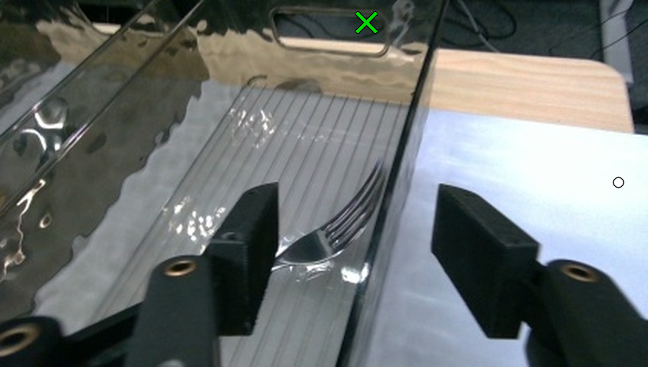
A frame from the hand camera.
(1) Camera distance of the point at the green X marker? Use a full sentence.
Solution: In this image, the depth of the point at the green X marker is roughly 1.458 metres.
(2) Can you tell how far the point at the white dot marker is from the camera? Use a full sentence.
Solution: The point at the white dot marker lies at roughly 0.191 metres from the camera.
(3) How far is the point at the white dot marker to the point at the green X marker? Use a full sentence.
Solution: In the real scene, the point at the white dot marker and the point at the green X marker are separated by 1.456 metres, point to point.
